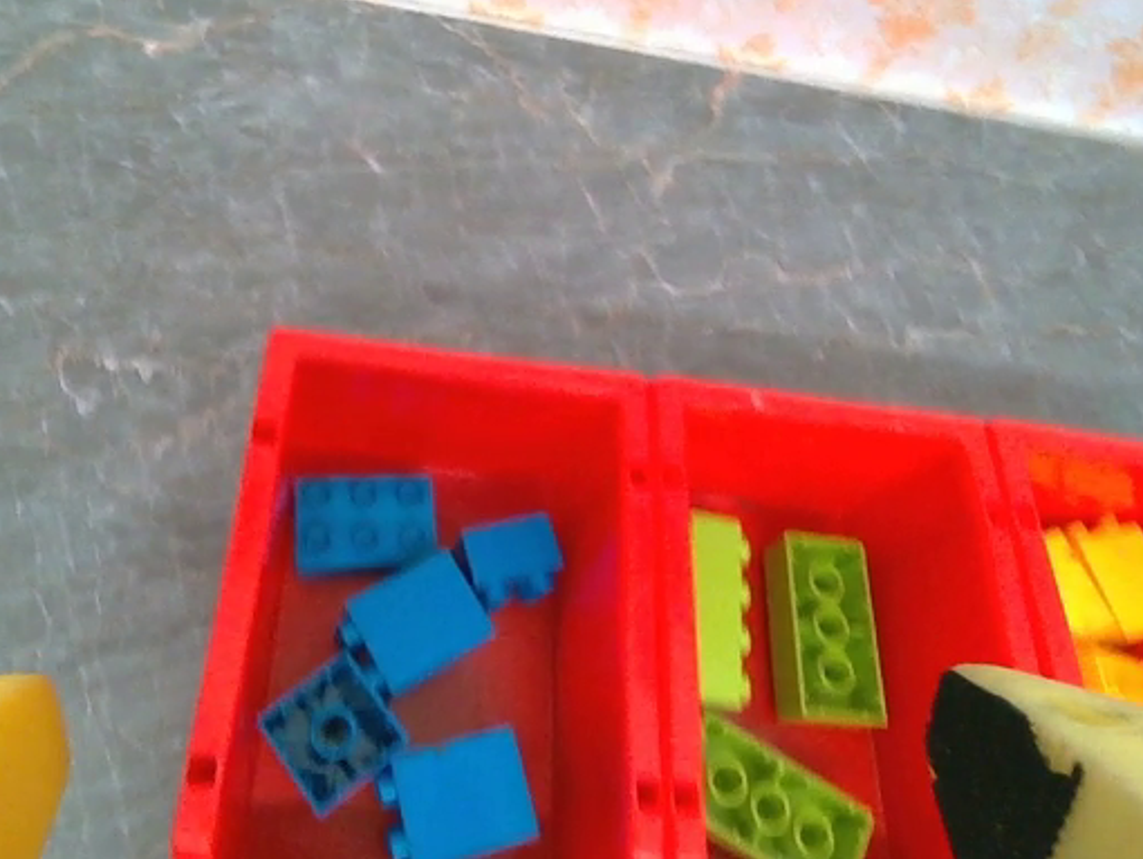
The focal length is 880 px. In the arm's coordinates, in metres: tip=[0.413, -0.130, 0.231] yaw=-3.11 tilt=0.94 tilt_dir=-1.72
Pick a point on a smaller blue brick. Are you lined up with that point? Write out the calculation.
Smaller blue brick: pixel (458, 792)
Spot straight below the gripper: (355, 792)
Offset right in the image ≈ 0.031 m
Offset up in the image ≈ 0.000 m
Image right, in the arm's axes = (cos(yaw), sin(yaw)) = (cos(-3.11), sin(-3.11)) = (-1.000, -0.032)
Image up, in the arm's axes = (-sin(yaw), cos(yaw)) = (0.032, -1.000)
Move = offset right * image right + offset up * image up = 0.031 * (-1.000, -0.032) + 0.000 * (0.032, -1.000) = (-0.031, -0.001) m
Goal = tip + move = (0.413, -0.130) + (-0.031, -0.001) = (0.382, -0.131) m
Distance to move = sqrt((-0.031)^2 + (-0.001)^2) = 0.031 m
Lined up (within 0.02 m)? 0.031 >= 0.02, so no
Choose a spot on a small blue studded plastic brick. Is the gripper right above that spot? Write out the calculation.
Small blue studded plastic brick: pixel (359, 523)
Spot straight below the gripper: (355, 792)
Offset right in the image ≈ -0.001 m
Offset up in the image ≈ 0.085 m
Image right, in the arm's axes = (cos(yaw), sin(yaw)) = (cos(-3.11), sin(-3.11)) = (-1.000, -0.032)
Image up, in the arm's axes = (-sin(yaw), cos(yaw)) = (0.032, -1.000)
Move = offset right * image right + offset up * image up = -0.001 * (-1.000, -0.032) + 0.085 * (0.032, -1.000) = (0.004, -0.085) m
Goal = tip + move = (0.413, -0.130) + (0.004, -0.085) = (0.417, -0.215) m
Distance to move = sqrt(0.004^2 + (-0.085)^2) = 0.085 m
Lined up (within 0.02 m)? 0.085 >= 0.02, so no
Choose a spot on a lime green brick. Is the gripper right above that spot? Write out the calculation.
Lime green brick: pixel (772, 813)
Spot straight below the gripper: (355, 792)
Offset right in the image ≈ 0.136 m
Offset up in the image ≈ -0.005 m
Image right, in the arm's axes = (cos(yaw), sin(yaw)) = (cos(-3.11), sin(-3.11)) = (-1.000, -0.032)
Image up, in the arm's axes = (-sin(yaw), cos(yaw)) = (0.032, -1.000)
Move = offset right * image right + offset up * image up = 0.136 * (-1.000, -0.032) + (-0.005) * (0.032, -1.000) = (-0.136, 0.001) m
Goal = tip + move = (0.413, -0.130) + (-0.136, 0.001) = (0.277, -0.129) m
Distance to move = sqrt((-0.136)^2 + 0.001^2) = 0.136 m
Lined up (within 0.02 m)? 0.136 >= 0.02, so no
